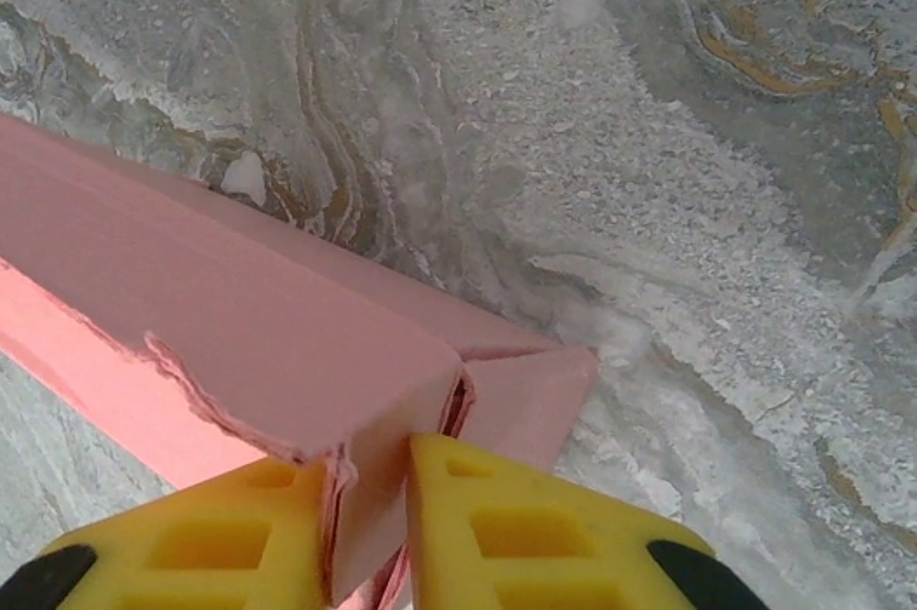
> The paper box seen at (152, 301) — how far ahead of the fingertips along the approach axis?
0.9 cm
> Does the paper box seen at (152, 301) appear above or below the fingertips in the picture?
above
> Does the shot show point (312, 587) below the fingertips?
yes
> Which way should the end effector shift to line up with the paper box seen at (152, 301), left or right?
left
